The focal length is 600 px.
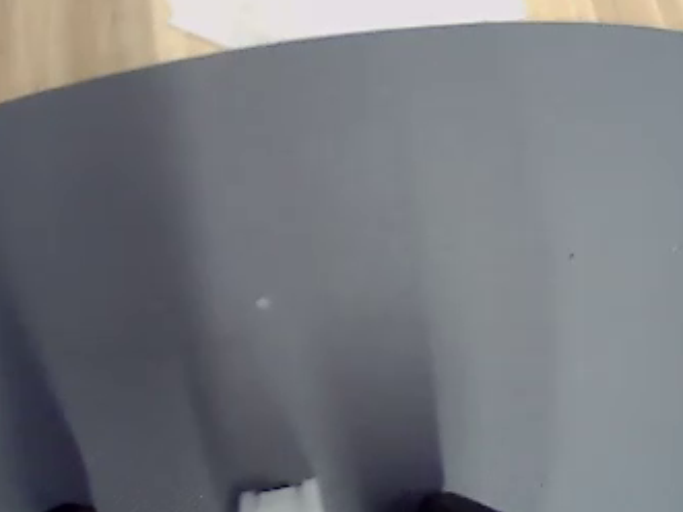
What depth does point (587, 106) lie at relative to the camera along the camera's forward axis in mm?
90

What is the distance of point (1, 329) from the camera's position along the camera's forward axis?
77 millimetres

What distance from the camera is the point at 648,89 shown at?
0.092 metres

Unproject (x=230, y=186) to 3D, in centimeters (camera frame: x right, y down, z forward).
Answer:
(-1.6, -1.0, 8.2)

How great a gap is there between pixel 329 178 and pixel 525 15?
0.047 meters

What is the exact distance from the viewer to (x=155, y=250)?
81 mm

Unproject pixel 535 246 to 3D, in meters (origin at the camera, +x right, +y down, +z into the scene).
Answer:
(0.032, -0.001, 0.088)

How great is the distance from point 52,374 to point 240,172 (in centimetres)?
4.2

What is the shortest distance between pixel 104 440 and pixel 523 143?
8.1cm

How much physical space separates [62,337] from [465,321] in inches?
2.39

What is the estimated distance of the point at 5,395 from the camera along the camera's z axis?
77 mm

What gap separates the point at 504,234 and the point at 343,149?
1.13 inches

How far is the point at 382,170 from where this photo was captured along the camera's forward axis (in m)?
0.085

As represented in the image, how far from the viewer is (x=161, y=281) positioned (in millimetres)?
81

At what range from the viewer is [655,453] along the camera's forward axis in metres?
0.095

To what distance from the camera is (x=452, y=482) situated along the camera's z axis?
88 millimetres

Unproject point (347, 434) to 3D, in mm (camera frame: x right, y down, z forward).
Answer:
(2, 27, 85)

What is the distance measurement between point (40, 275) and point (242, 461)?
0.136 ft
